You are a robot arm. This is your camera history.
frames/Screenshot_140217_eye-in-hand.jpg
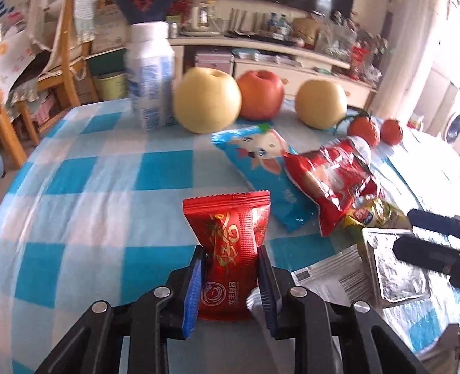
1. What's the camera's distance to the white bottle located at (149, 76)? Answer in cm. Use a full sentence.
The distance between the lens and the white bottle located at (149, 76) is 19.3 cm.
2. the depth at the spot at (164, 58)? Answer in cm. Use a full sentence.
The depth of the spot at (164, 58) is 19.0 cm.
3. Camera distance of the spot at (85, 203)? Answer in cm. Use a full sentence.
The range from the camera to the spot at (85, 203) is 16.1 cm.
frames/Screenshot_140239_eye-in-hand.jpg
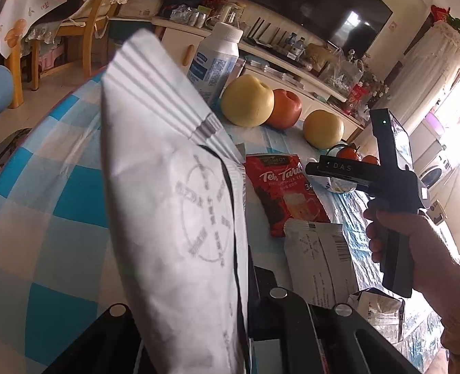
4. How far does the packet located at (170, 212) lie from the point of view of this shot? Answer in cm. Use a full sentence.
The depth of the packet located at (170, 212) is 4.6 cm.
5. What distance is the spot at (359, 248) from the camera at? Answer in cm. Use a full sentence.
The depth of the spot at (359, 248) is 24.5 cm.
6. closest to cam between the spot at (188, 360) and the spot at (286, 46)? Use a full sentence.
Of the spot at (188, 360) and the spot at (286, 46), the lower depth value goes to the spot at (188, 360).
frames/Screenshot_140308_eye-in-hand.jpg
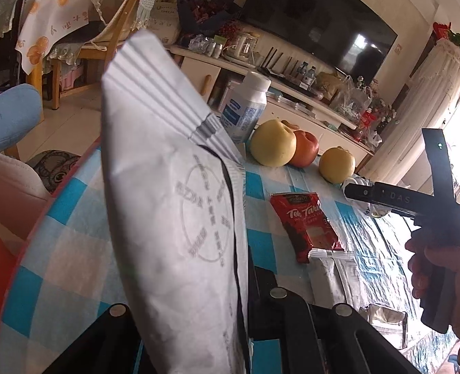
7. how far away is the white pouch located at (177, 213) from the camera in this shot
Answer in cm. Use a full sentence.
The distance between the lens and the white pouch located at (177, 213) is 4.8 cm.
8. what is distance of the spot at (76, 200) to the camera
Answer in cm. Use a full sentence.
The distance from the camera to the spot at (76, 200) comes out to 17.4 cm.
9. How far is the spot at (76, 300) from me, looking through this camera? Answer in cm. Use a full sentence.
The spot at (76, 300) is at a depth of 11.4 cm.
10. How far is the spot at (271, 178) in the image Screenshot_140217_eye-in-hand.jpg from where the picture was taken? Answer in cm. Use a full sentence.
Relative to the camera, the spot at (271, 178) in the image Screenshot_140217_eye-in-hand.jpg sits at a depth of 17.6 cm.
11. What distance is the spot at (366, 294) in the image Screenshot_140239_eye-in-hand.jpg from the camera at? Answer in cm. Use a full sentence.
The spot at (366, 294) in the image Screenshot_140239_eye-in-hand.jpg is at a depth of 13.3 cm.
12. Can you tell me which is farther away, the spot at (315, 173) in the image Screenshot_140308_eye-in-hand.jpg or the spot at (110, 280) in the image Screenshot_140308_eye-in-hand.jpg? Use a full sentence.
Comparing the spot at (315, 173) in the image Screenshot_140308_eye-in-hand.jpg with the spot at (110, 280) in the image Screenshot_140308_eye-in-hand.jpg, the object at greater depth is the spot at (315, 173) in the image Screenshot_140308_eye-in-hand.jpg.
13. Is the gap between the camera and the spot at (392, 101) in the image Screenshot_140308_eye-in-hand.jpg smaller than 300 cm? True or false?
true
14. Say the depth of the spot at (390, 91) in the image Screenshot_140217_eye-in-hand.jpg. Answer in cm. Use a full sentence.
The depth of the spot at (390, 91) in the image Screenshot_140217_eye-in-hand.jpg is 118.4 cm.
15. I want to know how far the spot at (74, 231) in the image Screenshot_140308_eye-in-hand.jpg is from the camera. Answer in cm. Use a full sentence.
The distance from the camera to the spot at (74, 231) in the image Screenshot_140308_eye-in-hand.jpg comes out to 15.3 cm.
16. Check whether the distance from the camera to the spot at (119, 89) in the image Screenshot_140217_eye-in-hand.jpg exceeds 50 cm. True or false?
true
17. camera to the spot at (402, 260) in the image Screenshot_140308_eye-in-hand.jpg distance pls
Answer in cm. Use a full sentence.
Seen from the camera, the spot at (402, 260) in the image Screenshot_140308_eye-in-hand.jpg lies at a depth of 33.0 cm.
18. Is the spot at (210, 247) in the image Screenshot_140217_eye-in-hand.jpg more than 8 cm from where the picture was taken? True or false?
true
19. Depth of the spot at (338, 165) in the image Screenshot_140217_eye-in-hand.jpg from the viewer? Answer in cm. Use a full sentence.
As far as I can tell, the spot at (338, 165) in the image Screenshot_140217_eye-in-hand.jpg is 18.0 cm from the camera.
